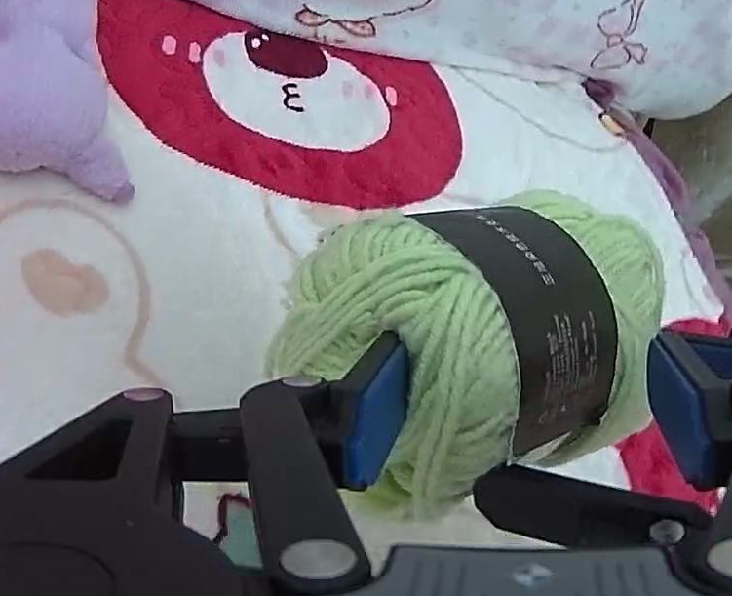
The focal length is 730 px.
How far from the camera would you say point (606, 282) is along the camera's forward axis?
0.155 metres

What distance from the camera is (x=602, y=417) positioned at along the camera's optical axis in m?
0.159

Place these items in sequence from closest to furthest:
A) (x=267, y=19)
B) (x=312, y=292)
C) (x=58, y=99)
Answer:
(x=312, y=292)
(x=58, y=99)
(x=267, y=19)

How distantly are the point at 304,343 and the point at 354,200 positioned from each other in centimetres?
22.7

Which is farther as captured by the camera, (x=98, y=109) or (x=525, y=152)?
(x=525, y=152)

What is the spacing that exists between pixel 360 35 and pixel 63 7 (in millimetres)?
186

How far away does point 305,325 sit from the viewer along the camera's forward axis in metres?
0.154

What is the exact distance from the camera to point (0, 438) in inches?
9.57

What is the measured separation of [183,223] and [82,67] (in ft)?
0.269

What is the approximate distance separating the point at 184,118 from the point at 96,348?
0.419ft

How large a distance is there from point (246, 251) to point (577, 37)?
0.969 ft

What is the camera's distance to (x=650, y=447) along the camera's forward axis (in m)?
0.379

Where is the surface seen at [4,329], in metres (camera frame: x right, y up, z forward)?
(-0.142, -0.017, 0.260)

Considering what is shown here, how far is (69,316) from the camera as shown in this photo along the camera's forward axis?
0.275 meters

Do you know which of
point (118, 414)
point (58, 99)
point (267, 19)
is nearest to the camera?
point (118, 414)

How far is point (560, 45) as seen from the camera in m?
0.476

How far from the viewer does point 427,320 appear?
143 mm

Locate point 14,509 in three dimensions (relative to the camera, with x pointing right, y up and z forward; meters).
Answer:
(-0.040, -0.024, 0.072)

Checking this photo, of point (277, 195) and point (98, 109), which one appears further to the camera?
point (277, 195)

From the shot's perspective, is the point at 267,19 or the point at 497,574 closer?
the point at 497,574

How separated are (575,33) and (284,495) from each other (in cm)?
46.7

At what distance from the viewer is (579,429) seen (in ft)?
0.528

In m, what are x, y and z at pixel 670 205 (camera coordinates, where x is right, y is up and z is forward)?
(0.223, 0.066, 0.500)
